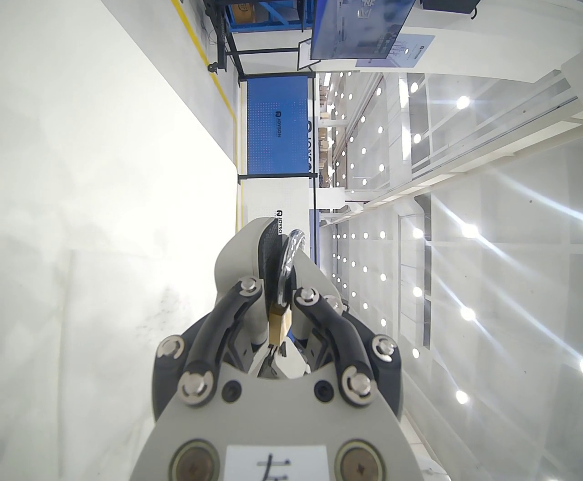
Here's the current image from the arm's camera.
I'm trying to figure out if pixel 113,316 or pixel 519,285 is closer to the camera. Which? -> pixel 113,316
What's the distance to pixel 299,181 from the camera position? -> around 3.41 metres
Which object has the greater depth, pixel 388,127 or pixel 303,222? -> pixel 388,127
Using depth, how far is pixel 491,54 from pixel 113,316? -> around 4.30 metres
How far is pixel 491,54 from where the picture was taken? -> around 2.39 metres
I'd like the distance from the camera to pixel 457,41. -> around 2.34 metres
